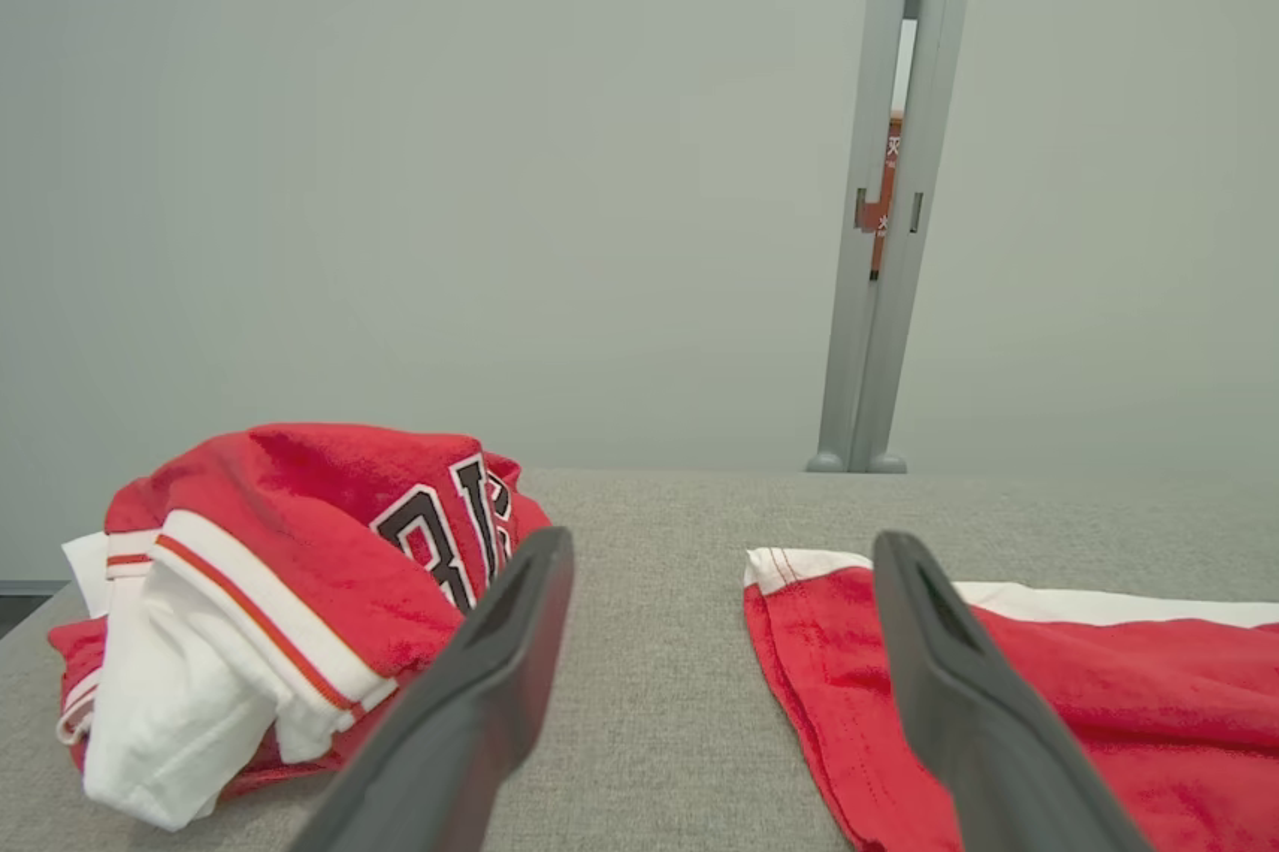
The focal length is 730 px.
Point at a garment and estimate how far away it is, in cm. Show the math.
Location: (311, 543)
Opposite edges: (90, 797), (395, 432)
Span in the image = sqrt((395 - 90)**2 + (797 - 432)**2) = 476 px
True span ~ 13.5 cm
Depth = focal length * true span / span in the image = 730 * 13.5 / 476 = 20.7 cm
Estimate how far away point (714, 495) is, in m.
0.422
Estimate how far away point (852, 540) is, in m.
0.374
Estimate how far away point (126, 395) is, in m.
0.709
